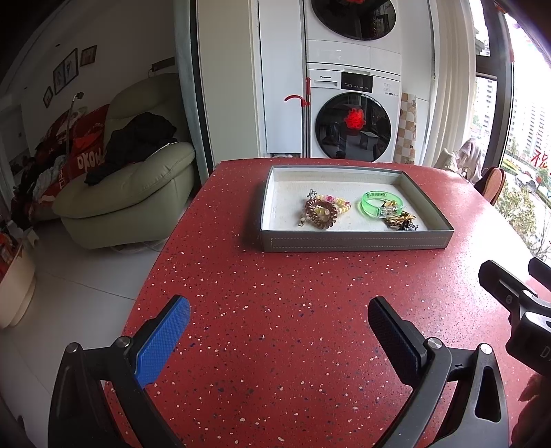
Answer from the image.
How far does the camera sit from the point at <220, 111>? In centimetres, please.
Somewhere near 88.7 cm.
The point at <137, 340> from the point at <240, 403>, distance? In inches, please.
It comes to 5.2 in.
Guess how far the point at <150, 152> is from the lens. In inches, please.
Approximately 36.1 in.
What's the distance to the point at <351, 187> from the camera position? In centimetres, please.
The point at <351, 187> sits about 40.2 cm away.
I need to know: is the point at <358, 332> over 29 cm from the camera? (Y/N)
N
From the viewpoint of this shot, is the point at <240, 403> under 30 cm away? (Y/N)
Y
